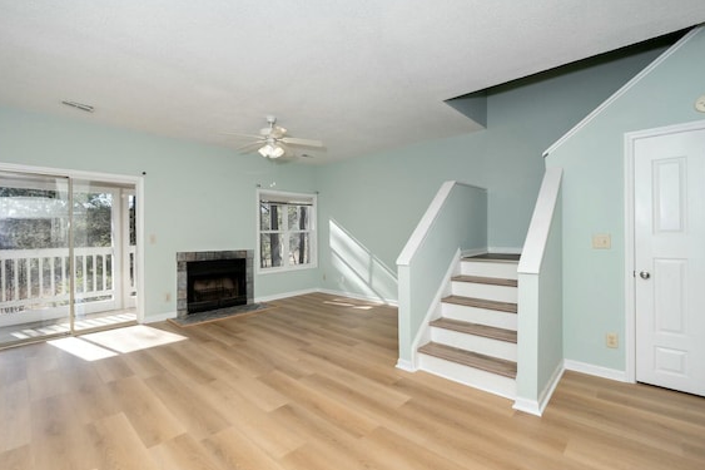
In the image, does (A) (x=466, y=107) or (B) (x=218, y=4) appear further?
(A) (x=466, y=107)

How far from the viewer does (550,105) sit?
166 inches

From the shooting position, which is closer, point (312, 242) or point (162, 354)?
point (162, 354)

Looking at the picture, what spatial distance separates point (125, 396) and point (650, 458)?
3615 mm

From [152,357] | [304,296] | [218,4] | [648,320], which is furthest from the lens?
[304,296]

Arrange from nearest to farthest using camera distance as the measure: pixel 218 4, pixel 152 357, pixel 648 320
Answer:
1. pixel 218 4
2. pixel 648 320
3. pixel 152 357

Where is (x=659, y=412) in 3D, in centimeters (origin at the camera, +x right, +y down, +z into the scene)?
(219, 128, 224)

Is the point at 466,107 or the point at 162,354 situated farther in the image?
the point at 466,107

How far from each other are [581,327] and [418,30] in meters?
2.94

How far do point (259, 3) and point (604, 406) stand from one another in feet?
12.2

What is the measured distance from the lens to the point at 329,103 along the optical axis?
3.67 metres

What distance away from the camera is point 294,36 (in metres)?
2.42

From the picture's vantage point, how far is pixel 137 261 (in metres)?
4.59

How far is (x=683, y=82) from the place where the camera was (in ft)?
8.32

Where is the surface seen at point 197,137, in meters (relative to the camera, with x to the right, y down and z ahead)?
(-2.40, -1.50, 4.83)

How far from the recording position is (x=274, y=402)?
2394 mm

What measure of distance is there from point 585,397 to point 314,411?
212 cm

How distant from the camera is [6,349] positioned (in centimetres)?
354

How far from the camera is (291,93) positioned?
11.1 ft

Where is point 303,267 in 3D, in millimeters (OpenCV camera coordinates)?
(-1061, 715, 6731)

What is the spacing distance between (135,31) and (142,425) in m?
2.82

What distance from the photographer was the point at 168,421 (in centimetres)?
213

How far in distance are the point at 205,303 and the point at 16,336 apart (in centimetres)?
223
